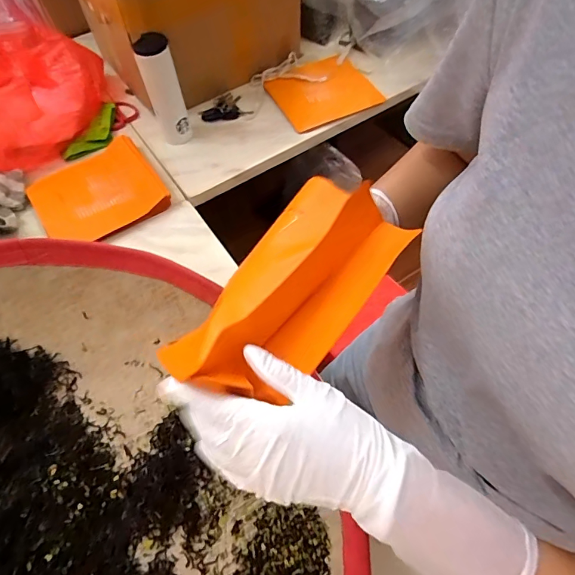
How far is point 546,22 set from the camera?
20.9cm

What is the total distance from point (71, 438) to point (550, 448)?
2.022 feet

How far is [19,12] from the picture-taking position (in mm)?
1148

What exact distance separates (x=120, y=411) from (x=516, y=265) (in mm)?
596

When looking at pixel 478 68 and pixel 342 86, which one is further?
pixel 342 86

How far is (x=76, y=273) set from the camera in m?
0.653

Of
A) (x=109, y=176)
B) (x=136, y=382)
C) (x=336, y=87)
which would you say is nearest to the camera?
(x=136, y=382)

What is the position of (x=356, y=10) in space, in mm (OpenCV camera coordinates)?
(183, -730, 1061)

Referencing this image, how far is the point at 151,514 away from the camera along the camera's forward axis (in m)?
0.545

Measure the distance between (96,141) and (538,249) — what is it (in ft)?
3.214

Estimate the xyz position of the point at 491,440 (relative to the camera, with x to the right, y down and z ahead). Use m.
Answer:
(0.166, 0.125, 0.328)

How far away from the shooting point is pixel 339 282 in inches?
13.85

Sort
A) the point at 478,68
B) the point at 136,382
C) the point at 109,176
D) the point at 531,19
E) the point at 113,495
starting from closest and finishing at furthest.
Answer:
the point at 531,19 → the point at 478,68 → the point at 113,495 → the point at 136,382 → the point at 109,176

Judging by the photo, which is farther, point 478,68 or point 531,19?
point 478,68

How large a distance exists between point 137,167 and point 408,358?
748mm

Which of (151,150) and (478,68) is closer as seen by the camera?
(478,68)

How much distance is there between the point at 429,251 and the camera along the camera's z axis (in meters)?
0.300

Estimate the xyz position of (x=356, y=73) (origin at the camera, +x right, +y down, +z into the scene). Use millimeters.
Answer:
(180, -558, 1051)

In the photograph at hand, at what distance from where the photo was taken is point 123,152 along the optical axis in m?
0.923

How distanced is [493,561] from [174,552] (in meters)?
0.450

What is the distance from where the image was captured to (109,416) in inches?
24.70

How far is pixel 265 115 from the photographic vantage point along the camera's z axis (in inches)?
39.02

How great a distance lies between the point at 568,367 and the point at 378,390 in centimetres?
28.6
